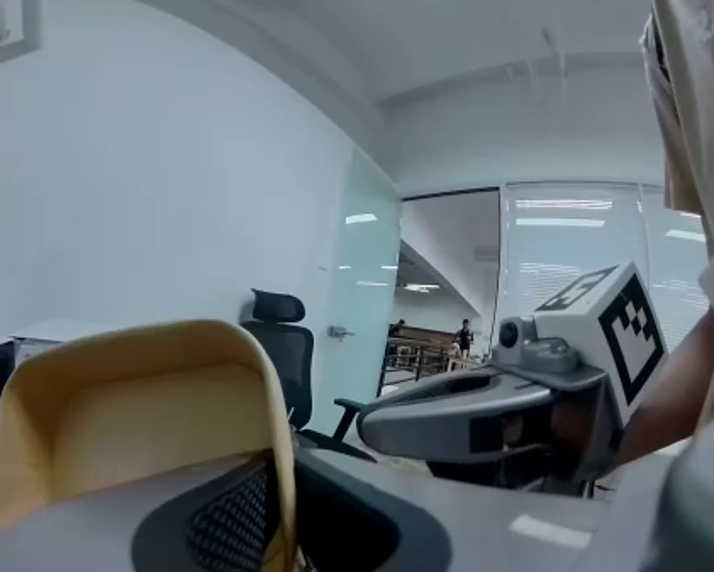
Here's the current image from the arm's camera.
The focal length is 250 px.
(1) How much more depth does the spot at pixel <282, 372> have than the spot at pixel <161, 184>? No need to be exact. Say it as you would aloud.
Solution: Thirty-two centimetres
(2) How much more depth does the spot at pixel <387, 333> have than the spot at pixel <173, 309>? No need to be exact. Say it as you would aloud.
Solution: One hundred forty-five centimetres
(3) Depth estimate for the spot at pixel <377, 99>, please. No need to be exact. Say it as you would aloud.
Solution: Two hundred sixty-three centimetres
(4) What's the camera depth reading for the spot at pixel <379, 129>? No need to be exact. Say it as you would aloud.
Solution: Two hundred sixty-four centimetres
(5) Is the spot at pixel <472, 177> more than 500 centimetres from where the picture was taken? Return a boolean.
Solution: False
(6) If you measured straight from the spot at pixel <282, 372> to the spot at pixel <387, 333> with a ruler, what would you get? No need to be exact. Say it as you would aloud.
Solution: One hundred thirty-four centimetres
